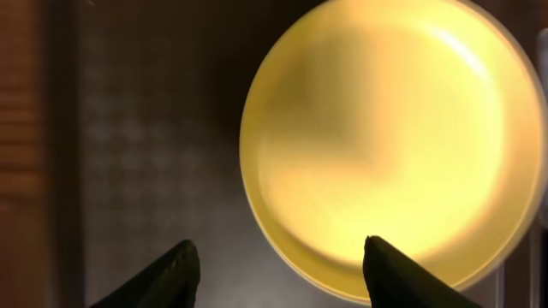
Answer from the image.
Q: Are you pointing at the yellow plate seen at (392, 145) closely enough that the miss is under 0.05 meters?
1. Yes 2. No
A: 2
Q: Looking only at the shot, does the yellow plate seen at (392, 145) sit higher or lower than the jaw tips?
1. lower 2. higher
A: 2
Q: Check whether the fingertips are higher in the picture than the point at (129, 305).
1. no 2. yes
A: 2
